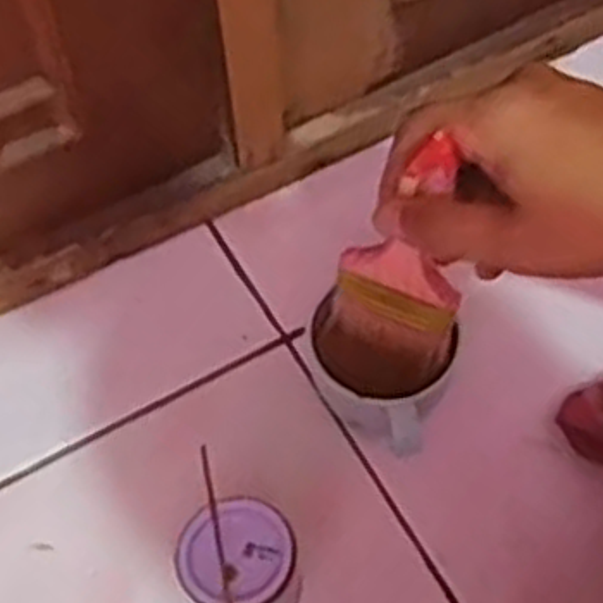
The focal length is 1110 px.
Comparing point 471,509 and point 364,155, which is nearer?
point 471,509

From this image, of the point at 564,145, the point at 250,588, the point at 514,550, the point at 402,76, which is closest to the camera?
the point at 564,145

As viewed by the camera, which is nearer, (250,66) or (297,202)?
(250,66)

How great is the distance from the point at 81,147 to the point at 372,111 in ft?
0.611

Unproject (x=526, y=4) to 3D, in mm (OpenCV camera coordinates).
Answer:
(140, -185, 692)

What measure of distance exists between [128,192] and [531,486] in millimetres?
274

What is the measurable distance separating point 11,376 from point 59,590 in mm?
123

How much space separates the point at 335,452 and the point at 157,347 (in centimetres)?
12.0

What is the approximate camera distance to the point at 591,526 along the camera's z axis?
577mm

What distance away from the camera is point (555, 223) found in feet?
1.293

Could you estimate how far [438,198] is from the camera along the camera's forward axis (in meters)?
0.431

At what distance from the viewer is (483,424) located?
60.2 centimetres

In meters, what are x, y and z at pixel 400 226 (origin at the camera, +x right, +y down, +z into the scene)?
(0.040, -0.030, 0.444)

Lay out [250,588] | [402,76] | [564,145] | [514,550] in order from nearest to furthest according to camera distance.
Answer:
[564,145] < [250,588] < [514,550] < [402,76]

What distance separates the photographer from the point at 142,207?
0.637 metres

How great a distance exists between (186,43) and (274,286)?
0.502ft

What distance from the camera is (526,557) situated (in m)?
0.571

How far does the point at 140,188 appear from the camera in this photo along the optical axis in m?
0.632

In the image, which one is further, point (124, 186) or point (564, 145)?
point (124, 186)

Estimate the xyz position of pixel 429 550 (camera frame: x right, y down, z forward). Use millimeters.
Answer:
(66, 128, 572)

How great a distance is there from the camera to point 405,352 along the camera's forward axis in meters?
0.541

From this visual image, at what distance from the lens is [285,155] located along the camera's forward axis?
0.664m

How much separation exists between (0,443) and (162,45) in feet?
0.754
